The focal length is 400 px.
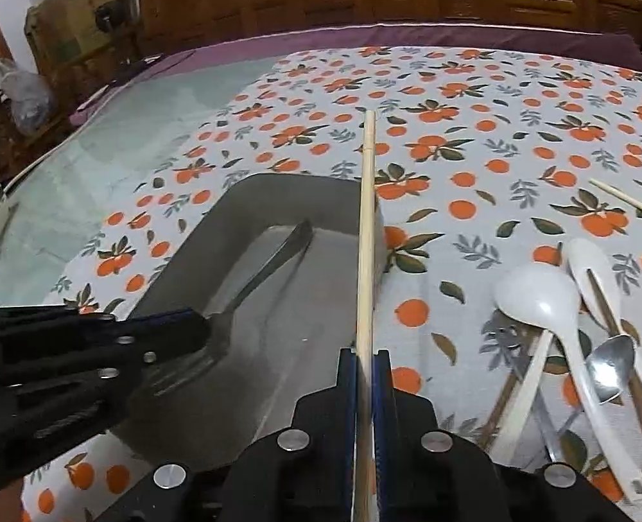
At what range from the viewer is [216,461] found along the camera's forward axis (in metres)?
0.205

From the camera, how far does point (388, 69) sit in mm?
524

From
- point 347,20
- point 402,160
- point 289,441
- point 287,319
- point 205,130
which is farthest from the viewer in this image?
point 347,20

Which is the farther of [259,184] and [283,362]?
[259,184]

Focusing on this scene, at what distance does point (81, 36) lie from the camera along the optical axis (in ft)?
4.614

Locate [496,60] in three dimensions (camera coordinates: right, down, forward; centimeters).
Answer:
(24.9, -29.8, 48.4)

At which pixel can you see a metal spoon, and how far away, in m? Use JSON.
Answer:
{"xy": [610, 359], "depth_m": 0.169}

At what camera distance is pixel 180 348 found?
0.579ft

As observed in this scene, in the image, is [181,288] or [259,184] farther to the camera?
[259,184]

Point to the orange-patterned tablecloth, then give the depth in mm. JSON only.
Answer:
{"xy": [495, 135], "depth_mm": 351}

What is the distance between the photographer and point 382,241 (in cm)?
27.0

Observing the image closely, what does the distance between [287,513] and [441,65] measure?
570 millimetres

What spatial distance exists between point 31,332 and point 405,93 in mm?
456

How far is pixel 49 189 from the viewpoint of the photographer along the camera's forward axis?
59.5 cm

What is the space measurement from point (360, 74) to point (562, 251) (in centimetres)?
40.7

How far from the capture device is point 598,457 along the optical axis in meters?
0.149

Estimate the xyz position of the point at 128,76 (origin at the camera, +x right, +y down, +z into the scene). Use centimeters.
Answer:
(-89.7, -83.0, 150.5)

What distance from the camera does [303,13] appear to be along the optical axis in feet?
4.018

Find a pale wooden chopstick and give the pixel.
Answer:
[364,244]

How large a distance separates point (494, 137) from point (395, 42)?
0.741 m
